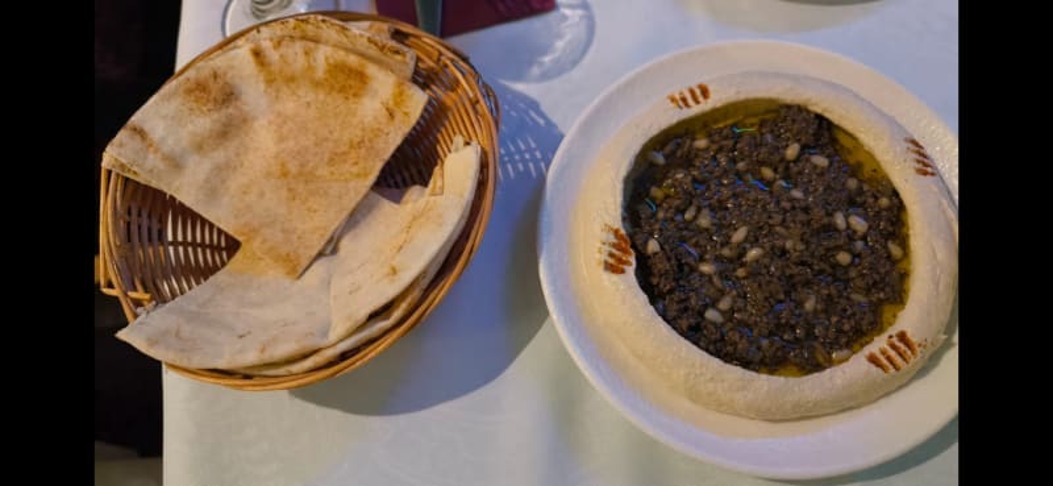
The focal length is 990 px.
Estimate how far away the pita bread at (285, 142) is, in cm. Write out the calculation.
Opposite edges: (385, 65), (232, 263)
Actual span ~ 13.6 cm
Apparent span = sqrt((385 - 232)**2 + (263 - 65)**2) = 250 px
Distance from the camera = focal length * actual span / apparent span = 990 * 13.6 / 250 = 53.9 cm
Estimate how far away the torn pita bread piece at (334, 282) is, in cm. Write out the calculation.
Opposite edges: (116, 337), (480, 146)
Actual span ~ 21.1 cm
Apparent span = sqrt((480 - 116)**2 + (337 - 146)**2) = 411 px
Distance from the camera = focal length * actual span / apparent span = 990 * 21.1 / 411 = 50.8 cm
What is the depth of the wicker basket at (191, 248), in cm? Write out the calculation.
Opposite edges: (99, 200), (494, 200)
Actual span ~ 21.4 cm
Apparent span = 494 - 99 = 395 px
Distance from the camera = focal length * actual span / apparent span = 990 * 21.4 / 395 = 53.6 cm
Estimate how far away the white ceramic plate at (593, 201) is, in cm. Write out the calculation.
Opposite edges: (747, 41), (747, 474)
Actual span ~ 22.2 cm
Apparent span = 474 - 41 = 433 px
Distance from the camera = focal length * actual span / apparent span = 990 * 22.2 / 433 = 50.8 cm
